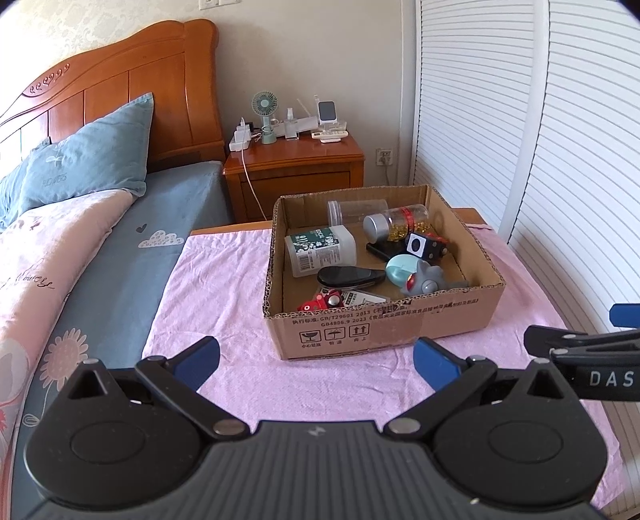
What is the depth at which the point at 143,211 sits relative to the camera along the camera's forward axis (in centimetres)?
78.5

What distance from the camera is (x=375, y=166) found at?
4.521ft

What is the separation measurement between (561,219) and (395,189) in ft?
1.25

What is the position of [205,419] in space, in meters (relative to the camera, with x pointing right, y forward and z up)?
(-0.027, 0.062, -0.036)

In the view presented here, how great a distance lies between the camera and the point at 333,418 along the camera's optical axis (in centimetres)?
26.3

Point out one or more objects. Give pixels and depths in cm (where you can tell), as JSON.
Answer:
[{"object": "clear jar", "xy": [355, 210]}, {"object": "blue sheet", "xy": [119, 256], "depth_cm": 62.7}, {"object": "pink cloth", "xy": [224, 280], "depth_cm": 42.1}, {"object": "wooden nightstand", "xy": [296, 168], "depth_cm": 94.0}, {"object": "small fan", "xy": [263, 112], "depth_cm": 100.0}, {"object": "grey toy", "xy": [423, 277], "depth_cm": 30.5}]

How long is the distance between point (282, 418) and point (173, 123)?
110.5cm

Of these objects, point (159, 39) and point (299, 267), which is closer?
point (299, 267)

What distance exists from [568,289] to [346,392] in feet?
1.74

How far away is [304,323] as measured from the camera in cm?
27.0

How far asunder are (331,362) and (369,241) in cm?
20.2

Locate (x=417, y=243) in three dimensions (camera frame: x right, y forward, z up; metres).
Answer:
(0.133, 0.377, 0.034)

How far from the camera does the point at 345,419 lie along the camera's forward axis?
0.26 m

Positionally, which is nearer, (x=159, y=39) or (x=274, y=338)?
(x=274, y=338)

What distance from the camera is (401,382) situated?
0.28 metres

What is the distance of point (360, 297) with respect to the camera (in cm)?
34.3

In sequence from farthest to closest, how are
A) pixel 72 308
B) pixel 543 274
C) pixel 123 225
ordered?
pixel 123 225
pixel 543 274
pixel 72 308

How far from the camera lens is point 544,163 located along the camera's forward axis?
1.550 feet
